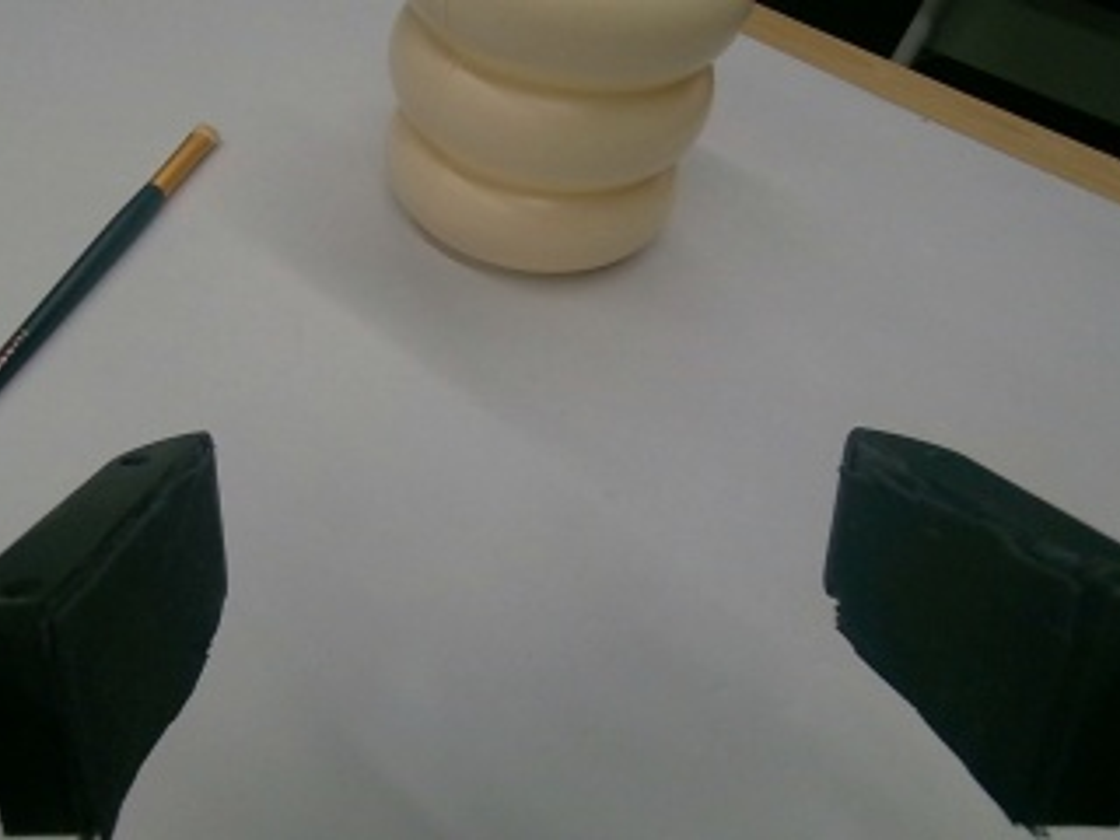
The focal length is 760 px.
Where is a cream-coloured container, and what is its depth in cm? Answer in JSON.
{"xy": [551, 89], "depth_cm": 20.1}
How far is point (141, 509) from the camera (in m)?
0.077
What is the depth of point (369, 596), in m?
0.181
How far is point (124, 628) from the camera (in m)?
0.071
